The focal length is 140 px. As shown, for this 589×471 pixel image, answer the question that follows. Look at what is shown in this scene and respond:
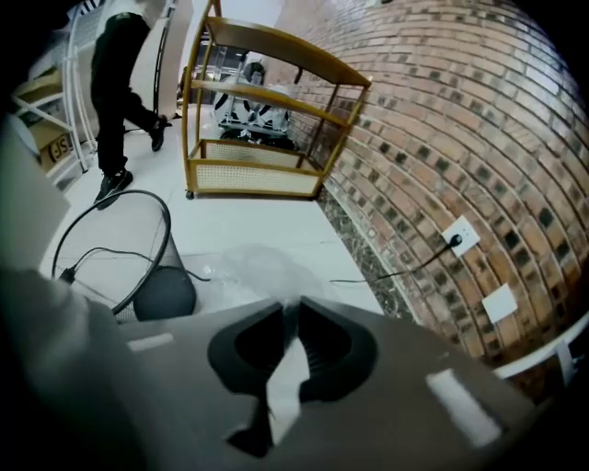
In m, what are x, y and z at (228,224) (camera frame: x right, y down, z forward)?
(-0.267, -0.028, 0.513)

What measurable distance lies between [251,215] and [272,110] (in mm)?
1089

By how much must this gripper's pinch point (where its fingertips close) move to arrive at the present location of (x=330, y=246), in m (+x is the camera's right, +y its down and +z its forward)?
(0.161, 0.015, 0.516)

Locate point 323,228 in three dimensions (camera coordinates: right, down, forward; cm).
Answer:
(13.3, -1.3, 68.8)

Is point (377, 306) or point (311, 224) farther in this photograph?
point (311, 224)

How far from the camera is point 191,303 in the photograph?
0.914 ft

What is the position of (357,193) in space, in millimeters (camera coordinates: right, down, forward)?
(274, -169, 589)

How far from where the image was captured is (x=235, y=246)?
45.9 cm

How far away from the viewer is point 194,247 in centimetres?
40.1

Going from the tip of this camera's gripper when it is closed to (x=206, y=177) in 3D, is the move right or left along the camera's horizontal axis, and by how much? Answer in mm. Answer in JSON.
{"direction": "left", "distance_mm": 356}

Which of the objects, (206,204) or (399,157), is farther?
(206,204)

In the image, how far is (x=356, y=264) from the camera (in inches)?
23.38

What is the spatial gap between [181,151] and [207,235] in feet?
2.831

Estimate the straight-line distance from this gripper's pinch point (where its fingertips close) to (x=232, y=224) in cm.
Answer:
48.8

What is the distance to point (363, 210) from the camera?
57.2cm

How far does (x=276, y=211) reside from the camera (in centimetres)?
65.8

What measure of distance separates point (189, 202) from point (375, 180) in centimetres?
79.0

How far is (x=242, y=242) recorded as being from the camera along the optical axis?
1.584 ft

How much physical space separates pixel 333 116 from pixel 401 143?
0.286 m

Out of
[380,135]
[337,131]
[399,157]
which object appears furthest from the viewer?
[337,131]

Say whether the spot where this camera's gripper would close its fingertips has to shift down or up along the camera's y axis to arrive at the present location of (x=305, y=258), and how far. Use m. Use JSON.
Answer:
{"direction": "down", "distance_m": 0.054}

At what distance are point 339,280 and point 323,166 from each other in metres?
0.634

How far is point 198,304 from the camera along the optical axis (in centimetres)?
30.2

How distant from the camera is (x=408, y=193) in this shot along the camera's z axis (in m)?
0.395

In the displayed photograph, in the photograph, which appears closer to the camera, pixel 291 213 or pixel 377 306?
pixel 377 306

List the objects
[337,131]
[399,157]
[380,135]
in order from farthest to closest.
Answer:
[337,131] → [380,135] → [399,157]

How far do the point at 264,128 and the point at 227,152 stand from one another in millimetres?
689
